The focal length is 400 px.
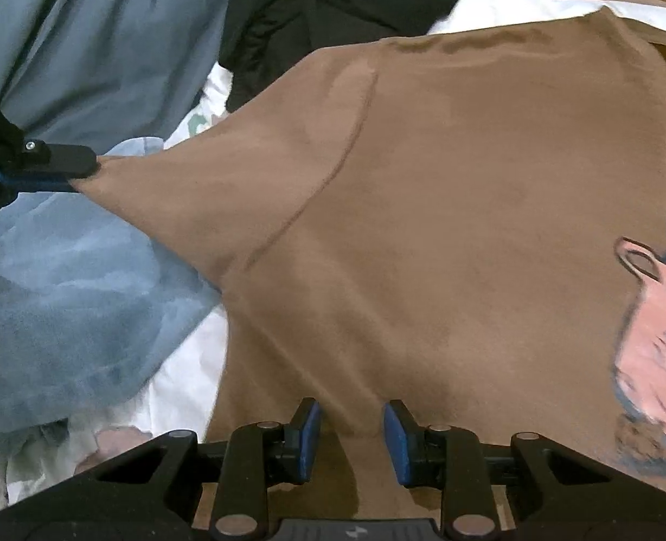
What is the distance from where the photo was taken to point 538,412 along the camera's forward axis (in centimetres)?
12.0

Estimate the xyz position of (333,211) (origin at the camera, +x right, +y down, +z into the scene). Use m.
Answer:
(0.000, -0.029, 0.200)

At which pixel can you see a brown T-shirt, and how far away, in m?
(472, 206), 0.174 m

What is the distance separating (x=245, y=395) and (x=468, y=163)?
152 mm

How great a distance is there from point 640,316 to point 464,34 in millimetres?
225

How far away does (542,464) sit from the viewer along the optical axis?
0.221 feet

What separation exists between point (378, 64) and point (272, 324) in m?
0.19

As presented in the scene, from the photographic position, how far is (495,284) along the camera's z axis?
0.498ft

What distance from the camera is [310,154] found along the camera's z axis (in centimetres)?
22.4

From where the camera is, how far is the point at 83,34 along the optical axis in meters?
0.36

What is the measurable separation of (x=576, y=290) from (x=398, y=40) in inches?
8.36

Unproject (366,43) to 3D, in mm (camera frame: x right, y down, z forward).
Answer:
(21, -165, 258)

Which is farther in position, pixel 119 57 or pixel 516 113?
pixel 119 57

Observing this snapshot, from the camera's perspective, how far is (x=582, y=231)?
0.14 meters

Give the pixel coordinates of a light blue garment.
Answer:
(38, 298)

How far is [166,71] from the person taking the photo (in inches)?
15.39

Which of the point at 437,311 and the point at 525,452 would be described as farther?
the point at 437,311

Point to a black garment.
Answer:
[341,5]

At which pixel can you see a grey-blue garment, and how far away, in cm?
(92, 43), 36.1 cm

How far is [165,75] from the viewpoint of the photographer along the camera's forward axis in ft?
1.28

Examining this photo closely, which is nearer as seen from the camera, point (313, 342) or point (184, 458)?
point (184, 458)
